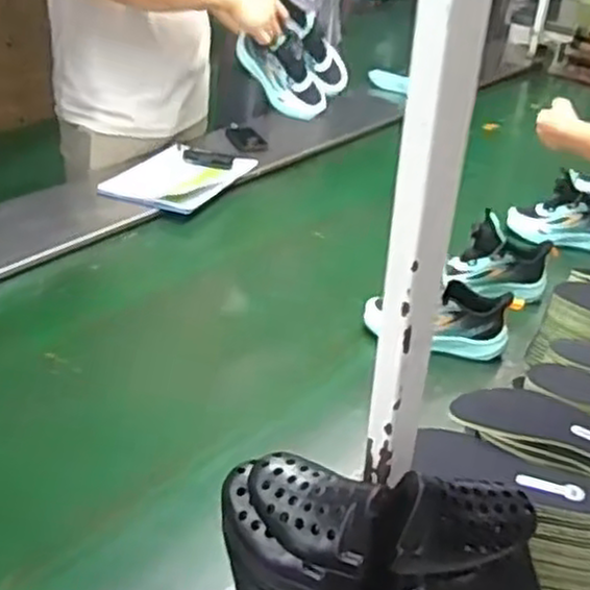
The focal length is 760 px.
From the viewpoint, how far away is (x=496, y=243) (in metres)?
1.226

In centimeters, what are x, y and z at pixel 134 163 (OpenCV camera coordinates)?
(-33.0, -26.4, 164.0)

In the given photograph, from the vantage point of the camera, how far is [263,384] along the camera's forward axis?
43.62 inches

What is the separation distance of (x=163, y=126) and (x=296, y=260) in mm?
477

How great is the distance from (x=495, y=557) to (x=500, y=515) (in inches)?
1.32

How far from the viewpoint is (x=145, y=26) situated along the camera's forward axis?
155.1cm

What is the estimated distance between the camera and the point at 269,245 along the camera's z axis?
4.613 ft

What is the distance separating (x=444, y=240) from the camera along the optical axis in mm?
461

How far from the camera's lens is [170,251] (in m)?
1.386

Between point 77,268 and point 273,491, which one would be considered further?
point 77,268

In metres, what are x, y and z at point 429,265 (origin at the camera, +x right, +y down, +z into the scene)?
(0.081, -0.016, 0.461)

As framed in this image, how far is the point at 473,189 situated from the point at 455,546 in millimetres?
2133

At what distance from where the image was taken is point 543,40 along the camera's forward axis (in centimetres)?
256.7

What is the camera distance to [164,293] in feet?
4.215

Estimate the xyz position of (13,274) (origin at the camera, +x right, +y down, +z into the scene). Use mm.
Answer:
(-453, -27, 1256)

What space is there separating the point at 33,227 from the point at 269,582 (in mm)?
1025

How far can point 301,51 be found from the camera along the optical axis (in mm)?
1504

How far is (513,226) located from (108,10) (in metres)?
0.861

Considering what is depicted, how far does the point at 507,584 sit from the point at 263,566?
19.3 centimetres
